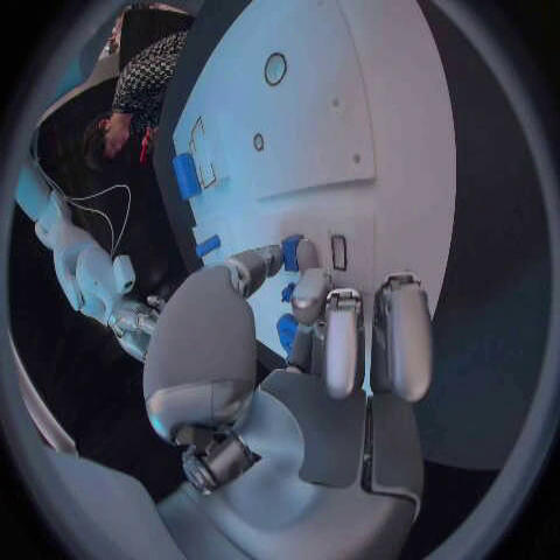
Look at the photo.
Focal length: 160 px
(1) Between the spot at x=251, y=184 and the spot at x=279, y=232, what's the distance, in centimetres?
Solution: 5.0 centimetres
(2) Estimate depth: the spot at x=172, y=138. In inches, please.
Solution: Depth: 9.7 inches.
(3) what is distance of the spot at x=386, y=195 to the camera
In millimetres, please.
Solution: Estimated at 82 millimetres.
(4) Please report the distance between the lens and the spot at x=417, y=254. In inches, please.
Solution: The camera is 3.2 inches from the spot at x=417, y=254.
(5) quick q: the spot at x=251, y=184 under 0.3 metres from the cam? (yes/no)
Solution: yes
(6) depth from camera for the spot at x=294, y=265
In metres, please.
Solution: That's 0.131 metres.
